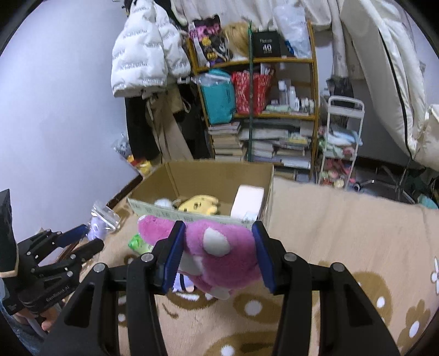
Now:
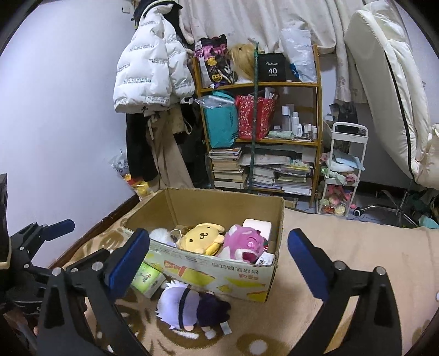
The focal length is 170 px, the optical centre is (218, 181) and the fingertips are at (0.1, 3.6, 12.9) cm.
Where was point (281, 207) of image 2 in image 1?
[271, 172]
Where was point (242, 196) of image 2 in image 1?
[237, 165]
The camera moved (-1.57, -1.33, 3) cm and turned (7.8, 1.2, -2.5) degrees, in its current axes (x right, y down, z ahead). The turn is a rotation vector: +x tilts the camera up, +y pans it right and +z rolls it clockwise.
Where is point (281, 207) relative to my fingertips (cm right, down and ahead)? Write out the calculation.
Same point in image 1: (271, 172)
Lens distortion: too large to triangulate
Estimated depth ≈ 26.6 cm
Right of the camera ≈ 10.5 cm
Down from the camera ≈ 4.2 cm
From the fingertips = (right, down, depth) - fingertips = (10.5, 4.2, 26.6) - (0.1, 3.6, 12.9) = (10.4, 0.6, 13.7) cm
Between the fingers? no
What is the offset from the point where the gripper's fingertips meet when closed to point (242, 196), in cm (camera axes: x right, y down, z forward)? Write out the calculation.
Same point in image 1: (237, 165)
Lens distortion: small
Corrected for the turn = (237, 165) rotated by (-7.8, -1.2, 2.5) degrees = (234, 189)
Shift in x = 234 - 242 = -8 px, too small to triangulate
Estimated depth ≈ 30.0 cm
Right of the camera = (x - centre x) · depth / focal length = (242 - 218) · 30.0 / 170 = 4.2 cm
Down from the camera = (y - centre y) · depth / focal length = (196 - 181) · 30.0 / 170 = 2.6 cm
From the fingertips = (right, down, depth) - fingertips = (4.2, 2.6, 30.0) - (0.1, 3.6, 12.9) = (4.1, -1.0, 17.1) cm
Between the fingers? no
